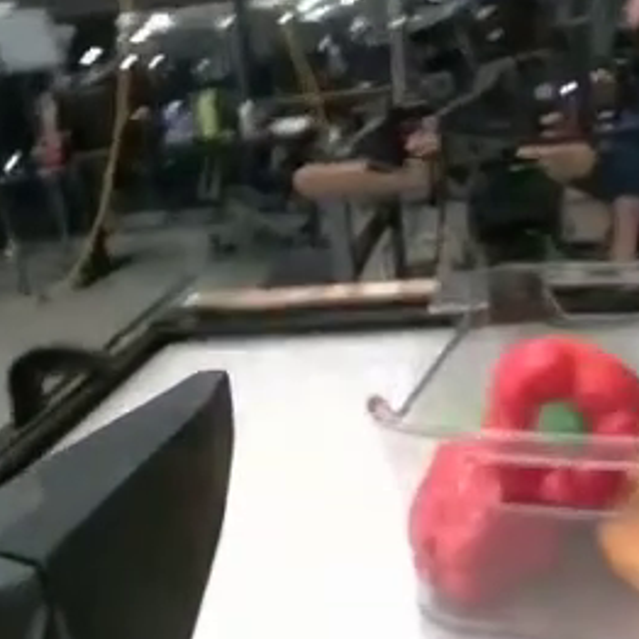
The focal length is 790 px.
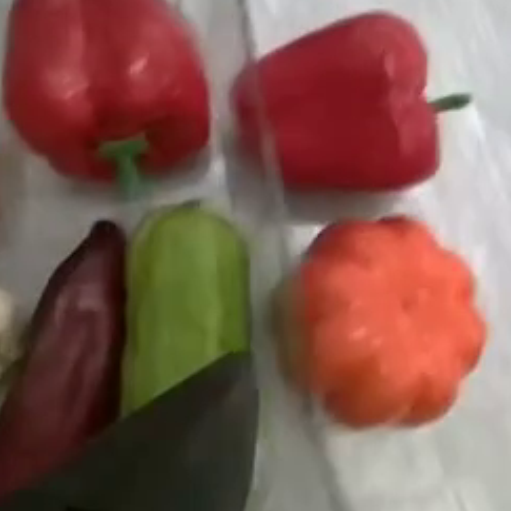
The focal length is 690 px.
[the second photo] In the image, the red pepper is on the left.
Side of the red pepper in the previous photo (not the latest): right.
